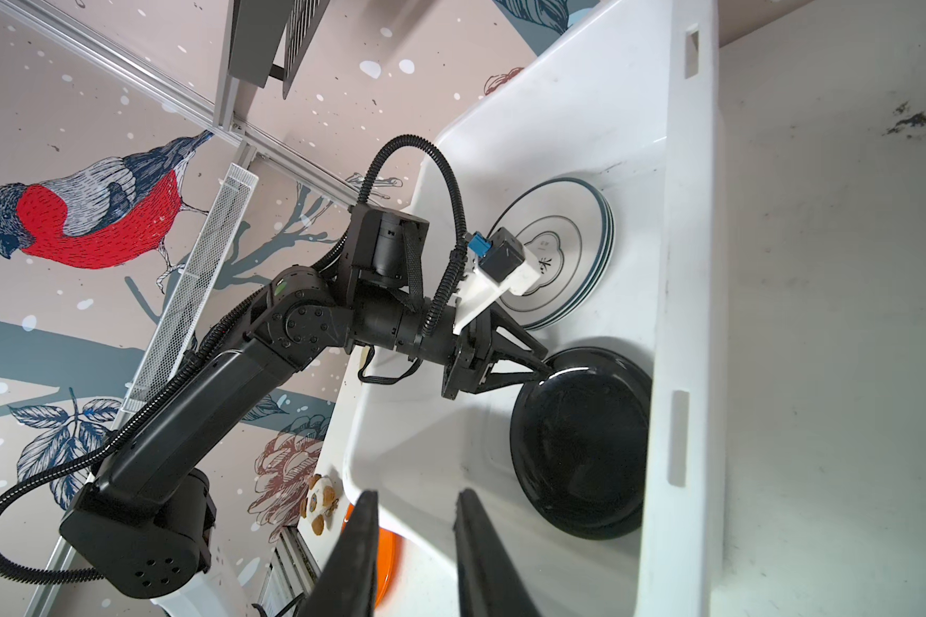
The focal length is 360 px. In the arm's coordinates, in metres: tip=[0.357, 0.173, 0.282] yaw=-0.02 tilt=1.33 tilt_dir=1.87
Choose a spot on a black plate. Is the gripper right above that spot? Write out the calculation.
Black plate: pixel (578, 423)
Going straight down, the gripper lands at: (638, 550)
Gap right in the picture ≈ -0.075 m
Gap up in the picture ≈ 0.111 m
Picture right, in the arm's axes = (cos(yaw), sin(yaw)) = (cos(-0.02), sin(-0.02)) = (1.000, -0.020)
Picture up, in the arm's axes = (-sin(yaw), cos(yaw)) = (0.020, 1.000)
Move = gap right · picture right + gap up · picture up = -0.075 · (1.000, -0.020) + 0.111 · (0.020, 1.000) = (-0.073, 0.113) m
Target = tip + move = (0.357, 0.173) + (-0.073, 0.113) = (0.284, 0.286) m
Length of the move = √((-0.073)² + 0.113²) = 0.135 m
Lined up (within 0.02 m)? 0.135 ≥ 0.02, so no
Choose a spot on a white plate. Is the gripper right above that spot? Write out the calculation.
White plate: pixel (557, 219)
Going straight down, the gripper lands at: (638, 550)
Gap right in the picture ≈ -0.018 m
Gap up in the picture ≈ 0.323 m
Picture right, in the arm's axes = (cos(yaw), sin(yaw)) = (cos(-0.02), sin(-0.02)) = (1.000, -0.020)
Picture up, in the arm's axes = (-sin(yaw), cos(yaw)) = (0.020, 1.000)
Move = gap right · picture right + gap up · picture up = -0.018 · (1.000, -0.020) + 0.323 · (0.020, 1.000) = (-0.012, 0.323) m
Target = tip + move = (0.357, 0.173) + (-0.012, 0.323) = (0.345, 0.496) m
Length of the move = √((-0.012)² + 0.323²) = 0.323 m
Lined up (within 0.02 m)? 0.323 ≥ 0.02, so no
